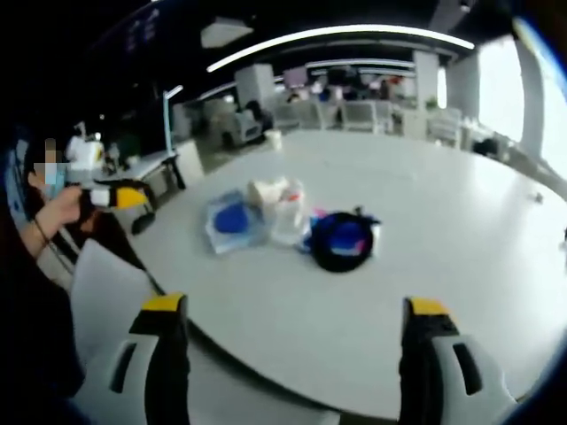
### distance from camera to the surface at <287, 114> (meters)?
2.57 meters

### distance camera the surface at <161, 158>
Report lengths in meters.
0.53 meters

### What's the z-distance of the surface at <340, 138> from the camera (meters)?
0.88 meters

